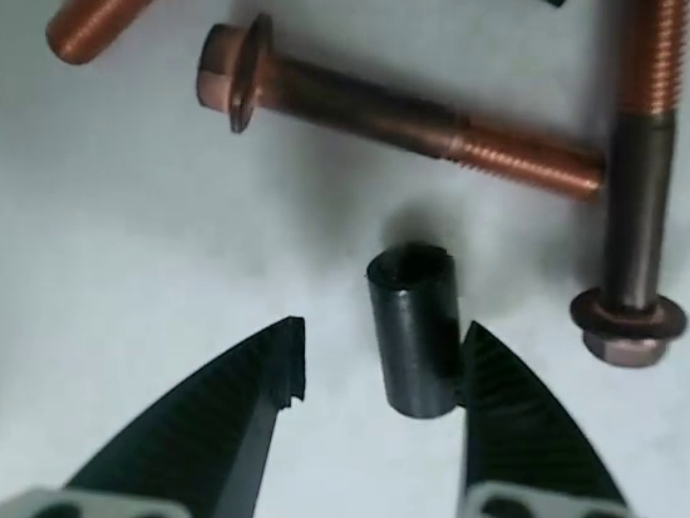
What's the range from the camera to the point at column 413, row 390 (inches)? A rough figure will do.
~5 inches

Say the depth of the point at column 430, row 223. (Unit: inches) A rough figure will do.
~5 inches

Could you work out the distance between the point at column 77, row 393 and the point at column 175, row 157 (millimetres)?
~80 millimetres

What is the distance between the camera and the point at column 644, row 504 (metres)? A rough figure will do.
~0.15 metres

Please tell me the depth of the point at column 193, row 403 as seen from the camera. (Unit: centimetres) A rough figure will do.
~10 centimetres

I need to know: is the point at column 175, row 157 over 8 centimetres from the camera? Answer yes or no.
Yes

